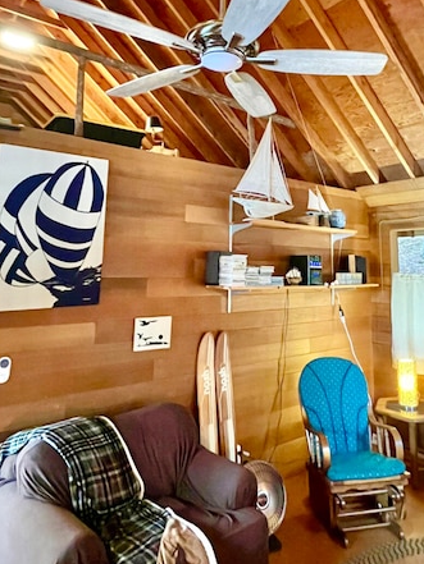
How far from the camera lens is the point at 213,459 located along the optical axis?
10.0 ft

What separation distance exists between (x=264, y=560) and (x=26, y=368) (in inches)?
65.9

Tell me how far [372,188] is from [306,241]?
3.29 ft

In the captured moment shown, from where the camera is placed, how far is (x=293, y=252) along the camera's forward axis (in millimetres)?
4432

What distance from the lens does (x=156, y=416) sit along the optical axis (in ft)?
10.4

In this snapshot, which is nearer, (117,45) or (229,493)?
(229,493)

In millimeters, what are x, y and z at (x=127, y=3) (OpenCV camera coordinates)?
(-832, -2736, 4118)

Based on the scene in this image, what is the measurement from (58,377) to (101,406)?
0.38 meters

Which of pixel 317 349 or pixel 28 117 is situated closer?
pixel 317 349

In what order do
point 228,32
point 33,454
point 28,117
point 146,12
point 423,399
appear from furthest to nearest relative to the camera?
point 28,117, point 423,399, point 146,12, point 33,454, point 228,32

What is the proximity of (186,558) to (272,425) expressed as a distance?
2125mm

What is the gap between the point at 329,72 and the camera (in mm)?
1910

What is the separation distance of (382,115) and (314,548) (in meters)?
3.37

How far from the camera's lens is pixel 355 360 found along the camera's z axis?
4.98 meters

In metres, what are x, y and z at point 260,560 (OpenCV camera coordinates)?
(0.28, 1.38, 2.65)

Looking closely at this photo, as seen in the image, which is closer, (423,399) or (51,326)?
(51,326)

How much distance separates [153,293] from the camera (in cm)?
345

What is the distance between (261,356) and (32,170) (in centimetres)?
244

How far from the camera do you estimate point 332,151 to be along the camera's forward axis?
458cm

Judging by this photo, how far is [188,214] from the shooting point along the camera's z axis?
11.8 feet

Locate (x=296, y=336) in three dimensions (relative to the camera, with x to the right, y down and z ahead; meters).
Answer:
(0.82, 0.48, 4.43)

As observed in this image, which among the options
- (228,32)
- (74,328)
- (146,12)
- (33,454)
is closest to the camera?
(228,32)

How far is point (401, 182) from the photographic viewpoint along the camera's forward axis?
4.39 metres
